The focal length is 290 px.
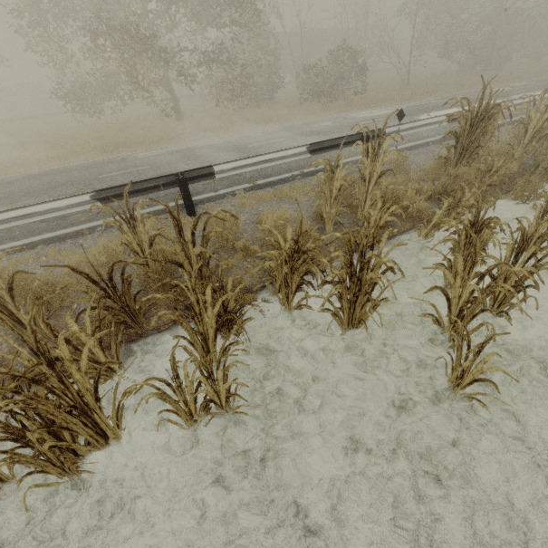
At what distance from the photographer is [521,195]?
20.4ft

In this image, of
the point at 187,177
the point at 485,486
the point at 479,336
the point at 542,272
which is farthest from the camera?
the point at 187,177

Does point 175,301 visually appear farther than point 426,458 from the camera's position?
Yes

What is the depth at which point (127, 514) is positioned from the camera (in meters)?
2.65

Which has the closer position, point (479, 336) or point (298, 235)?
point (298, 235)

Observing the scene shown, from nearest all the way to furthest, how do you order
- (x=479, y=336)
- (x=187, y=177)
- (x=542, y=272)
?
(x=479, y=336), (x=542, y=272), (x=187, y=177)

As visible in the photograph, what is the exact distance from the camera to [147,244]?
4060 millimetres

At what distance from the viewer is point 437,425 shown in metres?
3.06

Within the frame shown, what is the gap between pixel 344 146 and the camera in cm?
785

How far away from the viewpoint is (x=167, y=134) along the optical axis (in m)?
14.8

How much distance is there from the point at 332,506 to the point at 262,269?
3.23m

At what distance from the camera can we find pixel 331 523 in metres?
2.48

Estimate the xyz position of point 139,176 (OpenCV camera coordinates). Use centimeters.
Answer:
(-409, -296, 886)

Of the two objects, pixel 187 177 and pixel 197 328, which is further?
pixel 187 177

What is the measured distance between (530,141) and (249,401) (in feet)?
27.7

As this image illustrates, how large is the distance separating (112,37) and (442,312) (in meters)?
16.6

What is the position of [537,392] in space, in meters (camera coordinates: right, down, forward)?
(2.99, 1.35, 3.24)

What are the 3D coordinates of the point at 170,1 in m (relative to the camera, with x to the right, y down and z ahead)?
(-4.76, -12.57, 13.53)

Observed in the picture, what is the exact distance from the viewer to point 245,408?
11.1 ft

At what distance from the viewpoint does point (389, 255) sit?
17.5 ft

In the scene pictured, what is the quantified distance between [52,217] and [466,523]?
8.81 metres

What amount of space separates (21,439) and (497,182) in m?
8.46

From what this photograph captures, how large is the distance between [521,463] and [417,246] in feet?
12.1
